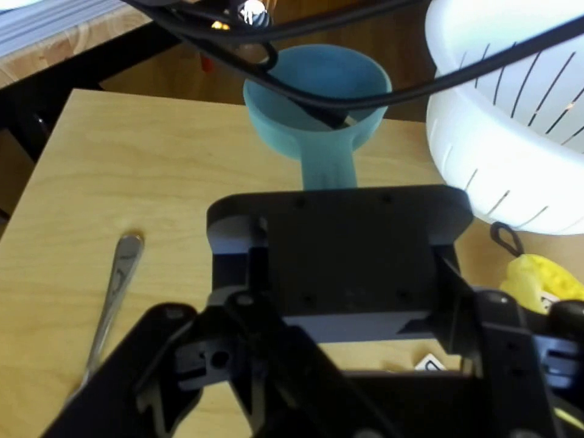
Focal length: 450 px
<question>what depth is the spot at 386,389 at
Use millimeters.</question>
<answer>94</answer>
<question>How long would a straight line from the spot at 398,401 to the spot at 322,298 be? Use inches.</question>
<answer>2.0</answer>
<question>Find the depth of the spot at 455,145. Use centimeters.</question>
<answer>36.5</answer>
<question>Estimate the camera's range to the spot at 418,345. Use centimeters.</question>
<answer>36.8</answer>
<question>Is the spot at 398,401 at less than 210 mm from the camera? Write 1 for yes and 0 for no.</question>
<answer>1</answer>
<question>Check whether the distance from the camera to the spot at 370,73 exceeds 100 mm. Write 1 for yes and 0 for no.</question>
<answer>1</answer>
